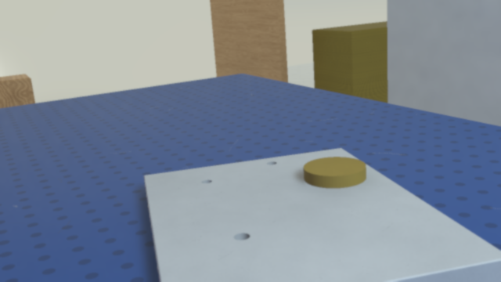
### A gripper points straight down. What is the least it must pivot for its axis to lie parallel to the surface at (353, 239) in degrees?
approximately 90°

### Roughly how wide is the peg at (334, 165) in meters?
approximately 0.034 m

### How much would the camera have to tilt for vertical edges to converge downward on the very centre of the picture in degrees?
approximately 75°

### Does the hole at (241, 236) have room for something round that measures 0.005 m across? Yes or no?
yes

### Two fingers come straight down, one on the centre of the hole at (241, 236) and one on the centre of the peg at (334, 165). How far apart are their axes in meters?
approximately 0.085 m

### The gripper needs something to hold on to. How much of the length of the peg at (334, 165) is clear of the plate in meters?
approximately 0.007 m

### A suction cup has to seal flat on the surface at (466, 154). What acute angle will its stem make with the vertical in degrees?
approximately 0°

